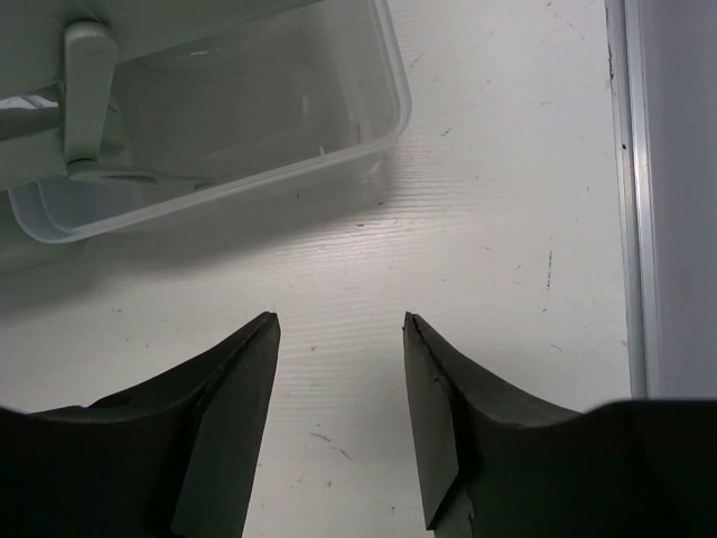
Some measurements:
[request] Measure pixel (687, 268) to pixel (471, 57), straight line.
[A] 0.146 m
[B] 0.221 m
[C] 0.096 m
[reply] B
[request] How far off is pixel (224, 263) from whoever took this picture?
[A] 0.333 m
[B] 0.710 m
[reply] A
[request] how about pixel (664, 147), is it farther than 0.5 m from the camera
[A] Yes
[B] No
[reply] B
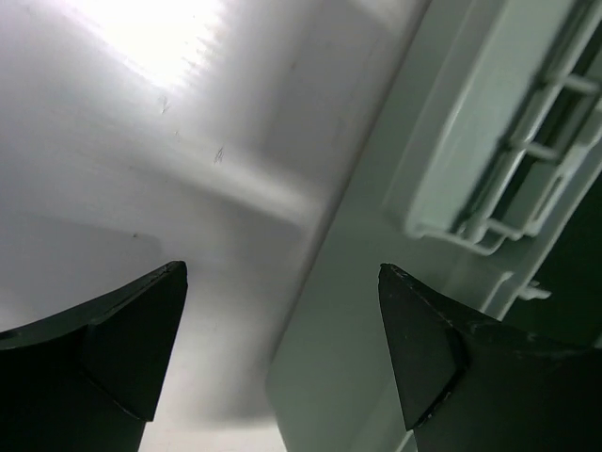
[request] Measure pixel (309, 384) to pixel (281, 294), straight line.
[A] 0.055 m
[B] 0.120 m
[C] 0.265 m
[reply] A
[request] How far off is pixel (404, 113) from whoever took this picture?
[A] 0.370 m
[B] 0.085 m
[C] 0.177 m
[reply] C
[request] how about pixel (62, 388), is it farther than 0.11 m from the camera
[A] Yes
[B] No
[reply] B
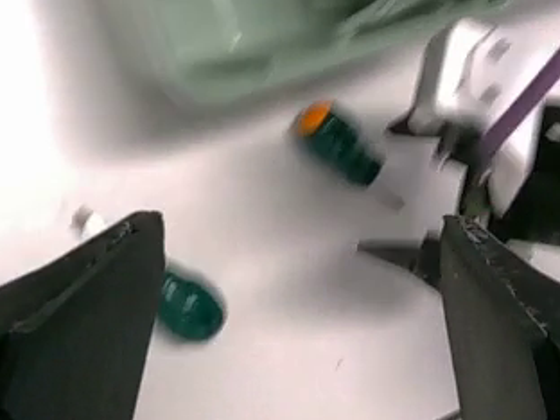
[request] Measure pixel (471, 404) to pixel (501, 232), straight line.
[A] 0.133 m
[B] 0.213 m
[reply] B
[request] How far off is pixel (501, 232) from whoever took this picture?
[A] 0.320 m
[B] 0.643 m
[reply] A
[request] how about pixel (291, 99), is it farther than 0.2 m from the camera
[A] Yes
[B] No
[reply] A
